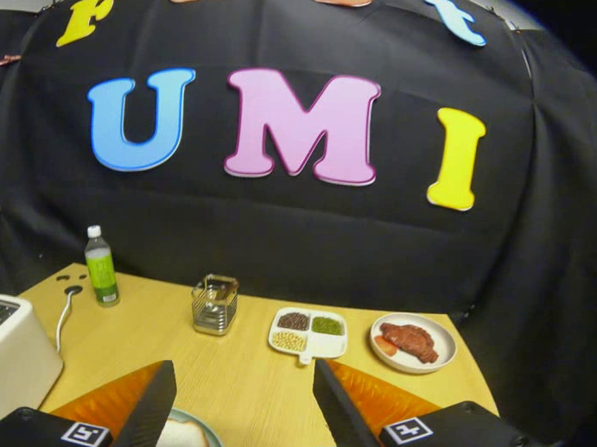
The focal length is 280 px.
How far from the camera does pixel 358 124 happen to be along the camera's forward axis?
25.24 inches

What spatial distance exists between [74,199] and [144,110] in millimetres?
402

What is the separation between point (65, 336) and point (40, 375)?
7.36 inches

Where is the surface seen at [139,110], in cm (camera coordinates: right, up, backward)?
(-40.4, 36.9, -62.0)

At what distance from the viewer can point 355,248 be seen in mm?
729

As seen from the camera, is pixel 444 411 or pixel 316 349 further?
pixel 316 349

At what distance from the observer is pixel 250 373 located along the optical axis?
42.4cm

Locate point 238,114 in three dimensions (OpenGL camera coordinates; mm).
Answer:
(-132, 309, -634)

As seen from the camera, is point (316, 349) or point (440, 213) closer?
point (316, 349)

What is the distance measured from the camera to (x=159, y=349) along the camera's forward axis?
44.1 centimetres

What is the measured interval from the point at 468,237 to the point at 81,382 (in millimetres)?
994

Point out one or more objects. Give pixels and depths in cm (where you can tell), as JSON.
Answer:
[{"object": "small glass-and-wire holder", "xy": [215, 304]}, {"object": "pale wooden table", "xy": [240, 380], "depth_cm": 40.1}, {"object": "green label", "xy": [101, 267], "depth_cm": 51.6}]

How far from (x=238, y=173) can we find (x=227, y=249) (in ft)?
0.76

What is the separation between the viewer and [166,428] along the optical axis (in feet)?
0.82

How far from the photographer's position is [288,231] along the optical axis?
0.72m

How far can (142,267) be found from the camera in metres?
0.75

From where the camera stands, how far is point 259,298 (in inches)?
27.96

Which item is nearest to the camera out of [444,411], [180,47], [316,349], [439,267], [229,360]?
[444,411]
